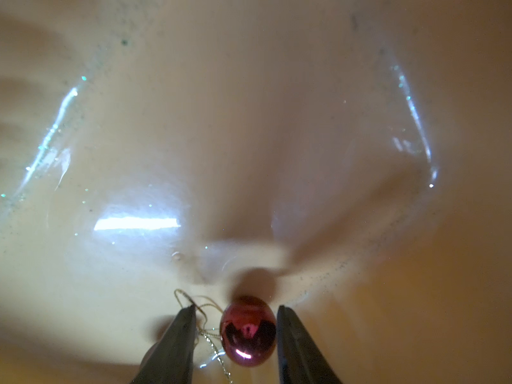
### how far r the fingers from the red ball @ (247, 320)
0.3 in

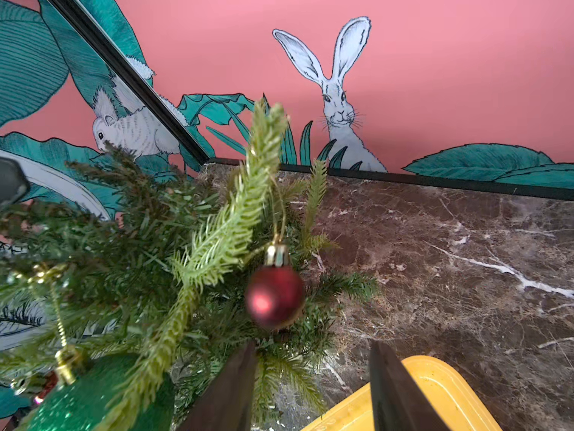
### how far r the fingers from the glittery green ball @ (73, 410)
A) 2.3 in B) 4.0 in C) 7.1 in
B

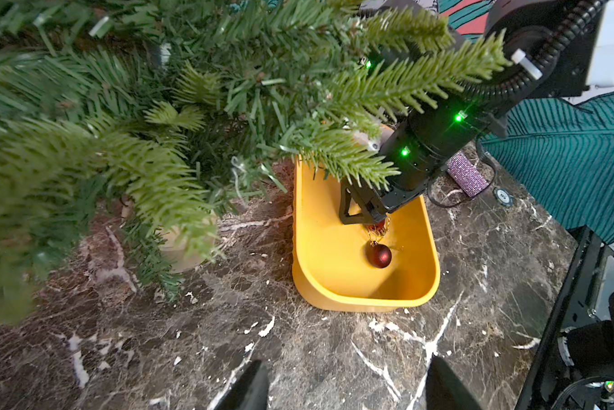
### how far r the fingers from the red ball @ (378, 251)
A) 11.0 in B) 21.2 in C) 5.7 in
A

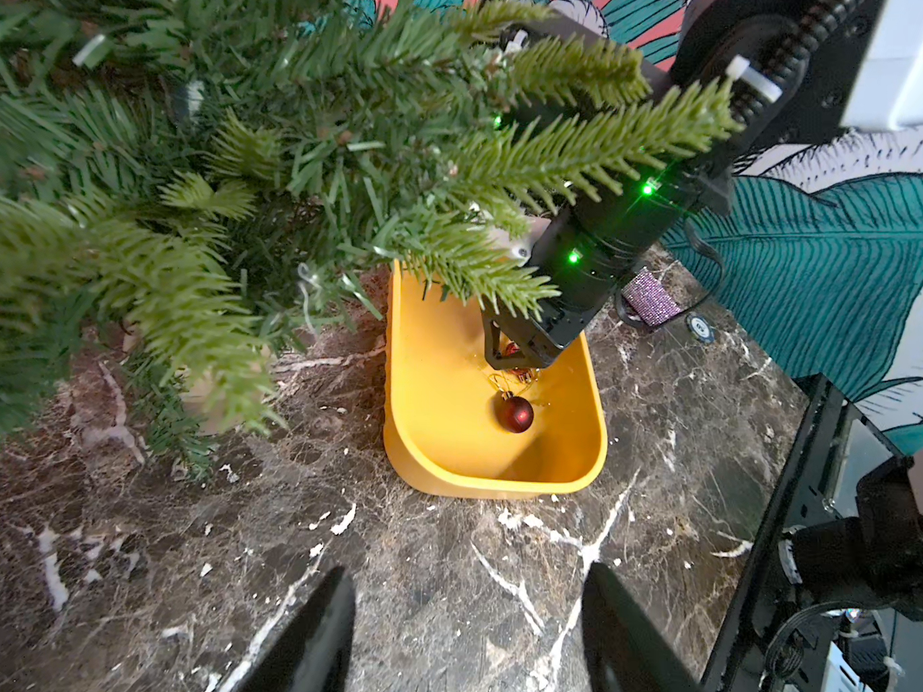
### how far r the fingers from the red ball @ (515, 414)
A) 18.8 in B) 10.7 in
B

